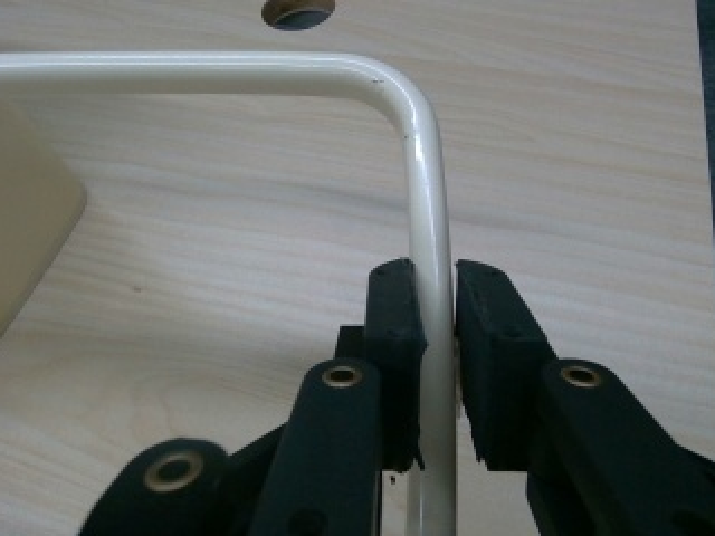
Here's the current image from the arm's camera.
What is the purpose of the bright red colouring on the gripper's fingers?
The fingers are black, not red.
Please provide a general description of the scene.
A dark two-fingered gripper is positioned with its fingers on either side of a bent, glossy tube. Behind it is a pale surface with a wood-grain pattern and a round hole near the top of the view. Part of a beige object with a rounded corner is visible at the left edge.
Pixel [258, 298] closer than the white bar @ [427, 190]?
no
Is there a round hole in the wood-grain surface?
Yes, there is a round hole in the surface.
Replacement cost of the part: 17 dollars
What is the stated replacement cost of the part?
17 dollars
